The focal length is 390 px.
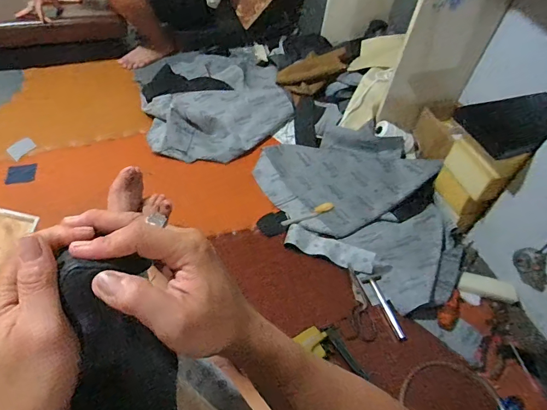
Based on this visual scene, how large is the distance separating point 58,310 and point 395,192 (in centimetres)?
110.2

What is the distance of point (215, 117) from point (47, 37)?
30.79 inches

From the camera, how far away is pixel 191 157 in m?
1.249

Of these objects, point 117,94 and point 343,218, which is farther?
point 117,94

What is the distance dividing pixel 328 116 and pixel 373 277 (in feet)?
2.033

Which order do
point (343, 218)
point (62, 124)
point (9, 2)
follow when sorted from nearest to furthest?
point (343, 218), point (62, 124), point (9, 2)

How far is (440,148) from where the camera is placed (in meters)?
1.403

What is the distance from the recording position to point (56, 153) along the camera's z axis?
3.756 ft

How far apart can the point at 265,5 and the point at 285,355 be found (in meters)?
1.621

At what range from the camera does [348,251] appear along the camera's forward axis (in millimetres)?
1115

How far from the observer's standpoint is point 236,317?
0.968ft

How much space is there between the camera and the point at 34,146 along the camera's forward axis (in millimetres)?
1200

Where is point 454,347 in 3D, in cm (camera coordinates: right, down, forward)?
(44.3, 35.0, 99.3)

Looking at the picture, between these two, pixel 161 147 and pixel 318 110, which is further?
pixel 318 110

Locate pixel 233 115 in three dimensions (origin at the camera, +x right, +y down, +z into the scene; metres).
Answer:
(-0.141, -0.310, 1.349)

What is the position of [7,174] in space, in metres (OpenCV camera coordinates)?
(-0.777, -0.089, 1.091)

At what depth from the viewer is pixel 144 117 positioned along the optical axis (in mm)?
1359

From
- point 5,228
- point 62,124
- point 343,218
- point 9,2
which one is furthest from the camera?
point 9,2

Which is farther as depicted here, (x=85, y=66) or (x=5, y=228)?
(x=85, y=66)

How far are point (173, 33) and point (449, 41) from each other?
3.394ft

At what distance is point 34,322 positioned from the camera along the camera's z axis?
23.5cm

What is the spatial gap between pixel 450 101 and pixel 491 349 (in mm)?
812

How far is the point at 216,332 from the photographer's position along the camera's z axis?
28.1cm
